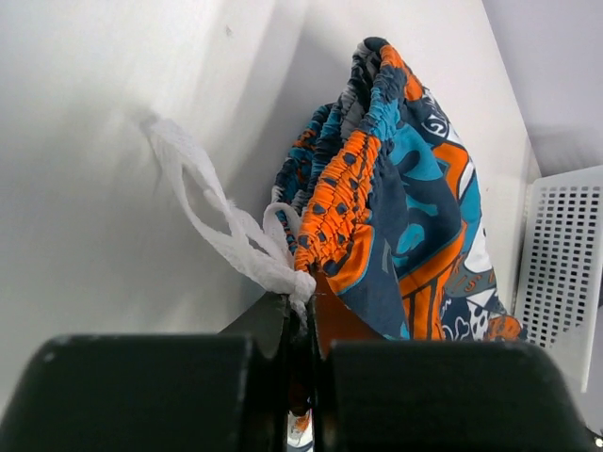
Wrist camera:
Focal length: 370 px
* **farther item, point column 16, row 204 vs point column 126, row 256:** Point column 126, row 256.
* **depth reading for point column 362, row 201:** 5.9 inches.
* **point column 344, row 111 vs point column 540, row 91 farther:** Point column 540, row 91.
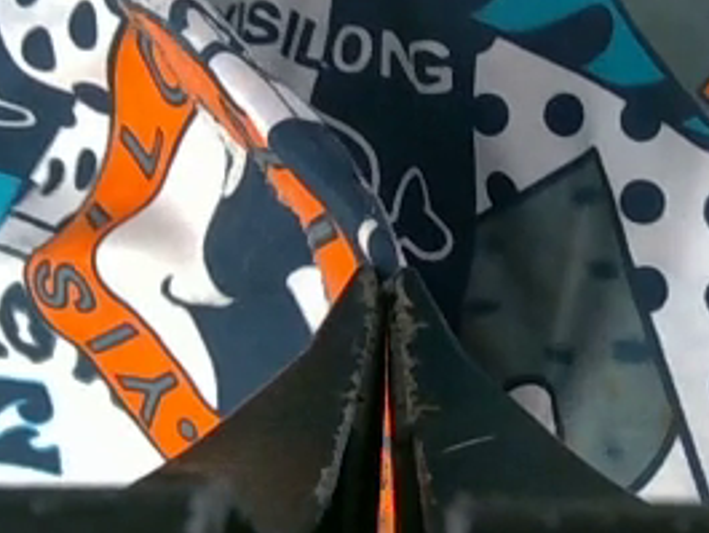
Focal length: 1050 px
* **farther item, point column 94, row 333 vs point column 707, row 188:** Point column 94, row 333.
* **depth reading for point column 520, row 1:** 8.6 inches.
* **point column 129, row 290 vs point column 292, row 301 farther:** Point column 129, row 290.
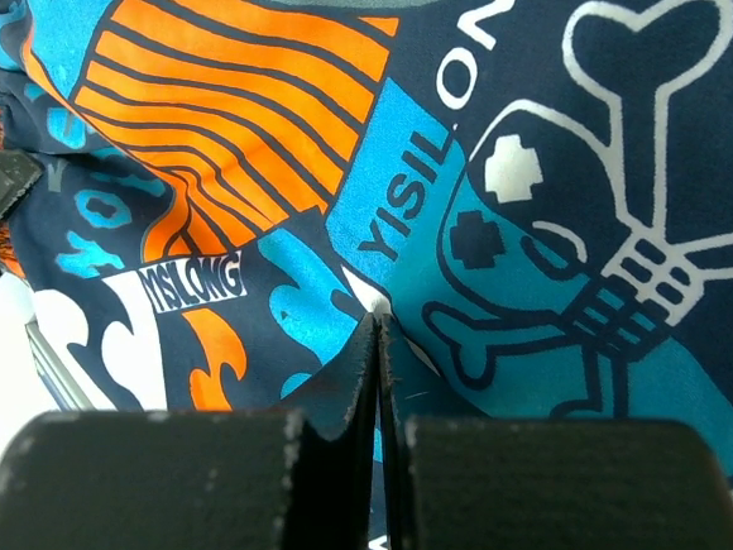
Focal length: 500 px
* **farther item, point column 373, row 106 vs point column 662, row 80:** Point column 373, row 106.
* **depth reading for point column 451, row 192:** 5.1 inches.
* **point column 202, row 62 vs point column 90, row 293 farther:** Point column 90, row 293.
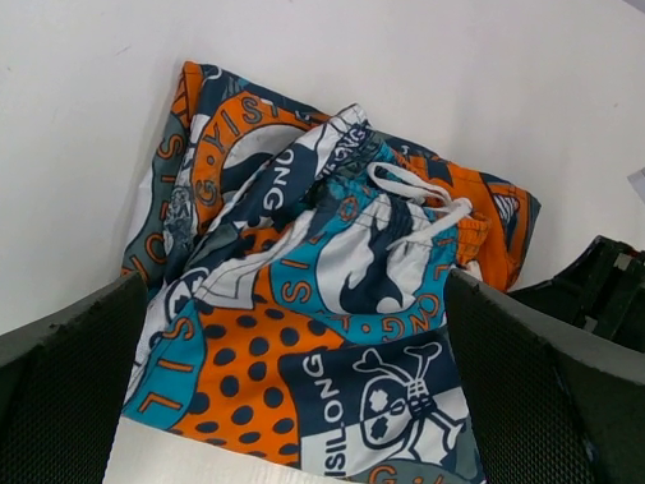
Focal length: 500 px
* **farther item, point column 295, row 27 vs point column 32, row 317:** Point column 295, row 27.
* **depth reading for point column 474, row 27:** 19.5 inches.
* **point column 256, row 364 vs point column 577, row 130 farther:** Point column 577, row 130.
